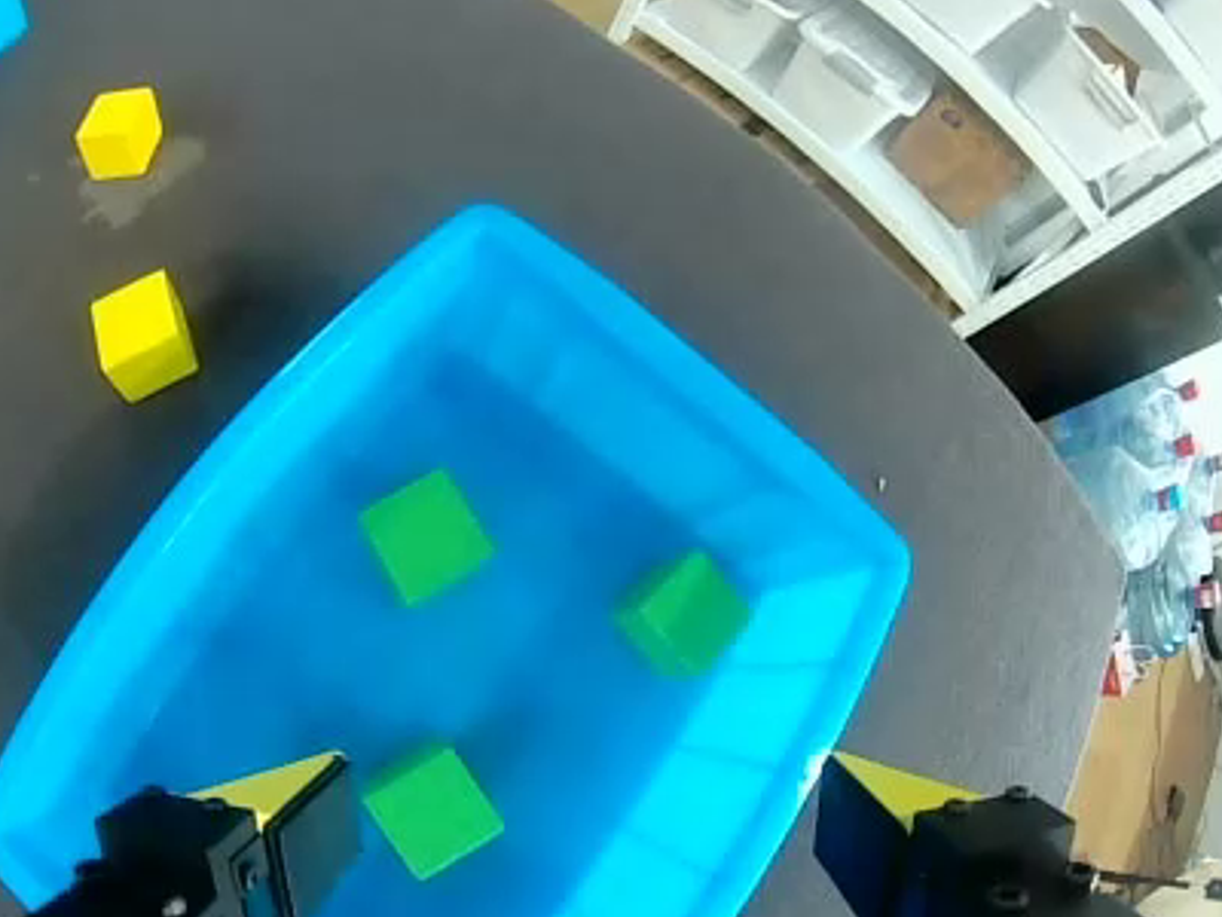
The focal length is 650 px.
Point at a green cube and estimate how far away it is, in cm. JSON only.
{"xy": [423, 530], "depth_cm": 17.3}
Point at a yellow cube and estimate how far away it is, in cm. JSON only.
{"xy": [145, 346], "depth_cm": 16.2}
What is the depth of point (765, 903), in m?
0.22
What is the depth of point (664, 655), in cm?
19.9
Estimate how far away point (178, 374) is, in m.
0.18
